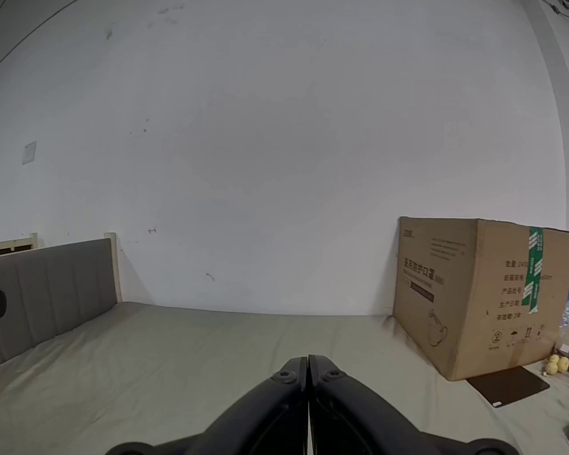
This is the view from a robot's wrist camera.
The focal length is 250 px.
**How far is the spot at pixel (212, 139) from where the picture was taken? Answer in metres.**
about 1.190 metres

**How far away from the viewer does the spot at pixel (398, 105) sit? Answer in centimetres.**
about 111.1 centimetres

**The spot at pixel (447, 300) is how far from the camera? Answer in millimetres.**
about 661 millimetres

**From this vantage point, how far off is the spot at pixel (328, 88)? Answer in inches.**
about 44.8 inches

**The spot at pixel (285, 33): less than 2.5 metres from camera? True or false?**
true

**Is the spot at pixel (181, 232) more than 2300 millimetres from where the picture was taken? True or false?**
false

